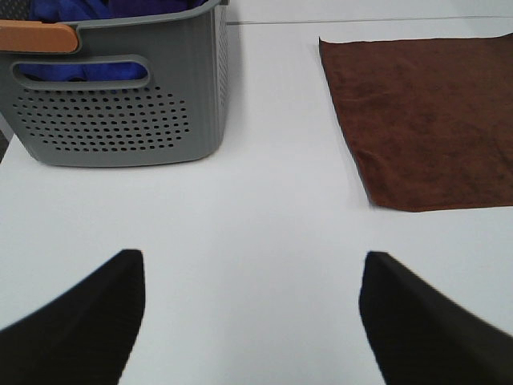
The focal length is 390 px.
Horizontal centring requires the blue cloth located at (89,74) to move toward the right.
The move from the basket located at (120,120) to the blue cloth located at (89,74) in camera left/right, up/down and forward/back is 2.4 cm left, 4.3 cm up and 1.7 cm back.
